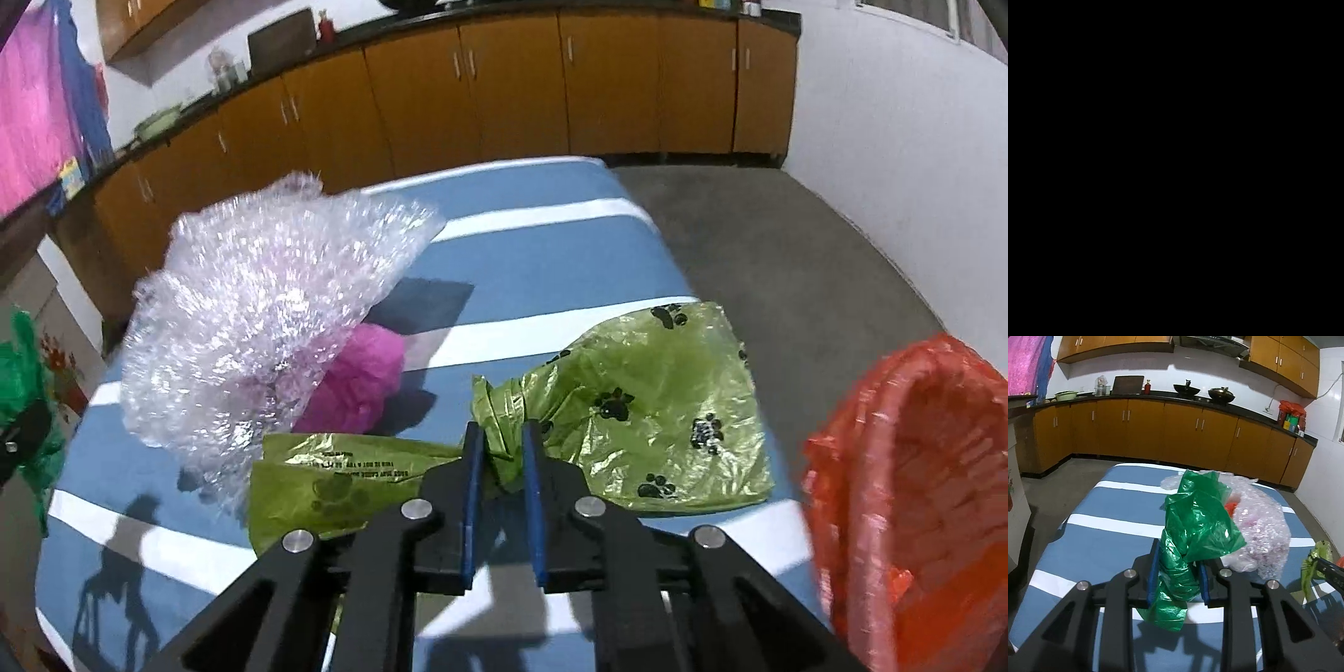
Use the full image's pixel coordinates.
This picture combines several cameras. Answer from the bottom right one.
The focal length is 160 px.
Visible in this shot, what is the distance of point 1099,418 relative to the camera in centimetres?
141.0

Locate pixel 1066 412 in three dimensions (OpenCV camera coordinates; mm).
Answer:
(-1246, -1048, 1264)

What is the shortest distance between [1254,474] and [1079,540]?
6.192 ft

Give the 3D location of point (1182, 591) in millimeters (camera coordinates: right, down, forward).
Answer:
(4, 60, 98)

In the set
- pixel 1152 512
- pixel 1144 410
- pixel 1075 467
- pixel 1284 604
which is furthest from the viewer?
pixel 1075 467

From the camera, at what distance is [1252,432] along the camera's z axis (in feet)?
4.699

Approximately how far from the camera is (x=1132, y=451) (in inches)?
64.57

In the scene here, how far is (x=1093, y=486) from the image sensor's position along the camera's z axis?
1.257 meters

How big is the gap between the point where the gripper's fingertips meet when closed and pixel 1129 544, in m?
0.125

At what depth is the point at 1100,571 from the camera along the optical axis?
0.593 feet

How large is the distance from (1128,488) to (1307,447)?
2.156m

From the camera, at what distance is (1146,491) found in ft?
1.174

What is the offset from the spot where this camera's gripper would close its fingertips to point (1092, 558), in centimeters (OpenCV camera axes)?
(-12.1, 4.0, 6.4)

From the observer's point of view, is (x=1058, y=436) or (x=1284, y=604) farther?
(x=1058, y=436)

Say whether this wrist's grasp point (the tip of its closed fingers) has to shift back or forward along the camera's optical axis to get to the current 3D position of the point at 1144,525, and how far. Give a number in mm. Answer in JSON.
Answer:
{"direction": "forward", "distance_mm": 137}

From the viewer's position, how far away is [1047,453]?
119.9 centimetres

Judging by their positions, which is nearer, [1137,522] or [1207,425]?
[1137,522]

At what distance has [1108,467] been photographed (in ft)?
5.201

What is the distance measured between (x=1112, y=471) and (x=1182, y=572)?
39.6 centimetres

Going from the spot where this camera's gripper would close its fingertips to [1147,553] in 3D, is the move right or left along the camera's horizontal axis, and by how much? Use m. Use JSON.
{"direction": "left", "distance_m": 0.044}

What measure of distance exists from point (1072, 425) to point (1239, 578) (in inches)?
82.68

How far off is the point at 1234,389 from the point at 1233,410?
62.1 cm

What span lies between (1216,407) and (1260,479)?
3.279ft

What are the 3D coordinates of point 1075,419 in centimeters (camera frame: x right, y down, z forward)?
(-117.4, -98.9, 138.9)

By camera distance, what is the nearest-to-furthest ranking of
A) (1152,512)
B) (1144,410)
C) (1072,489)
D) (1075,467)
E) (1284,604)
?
1. (1284,604)
2. (1152,512)
3. (1072,489)
4. (1144,410)
5. (1075,467)

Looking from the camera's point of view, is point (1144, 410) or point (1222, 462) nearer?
point (1144, 410)

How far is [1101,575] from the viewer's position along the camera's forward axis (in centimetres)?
17.7
